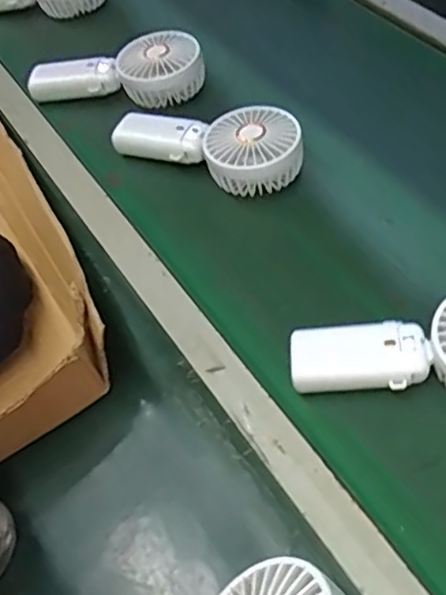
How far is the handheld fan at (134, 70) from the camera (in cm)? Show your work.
Opposite edges: (31, 98), (202, 54)
Actual span ≈ 18.7 cm
Apparent span = √((202 - 31)² + (98 - 54)²) = 177 px
Focal length ≈ 620 px
Distance from the camera = focal length × actual span / apparent span = 620 × 18.7 / 177 = 65.5 cm
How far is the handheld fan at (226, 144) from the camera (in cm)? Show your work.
Opposite edges: (113, 147), (302, 137)
Actual span ≈ 18.0 cm
Apparent span = √((302 - 113)² + (147 - 137)²) = 189 px
Distance from the camera = focal length × actual span / apparent span = 620 × 18.0 / 189 = 59.0 cm
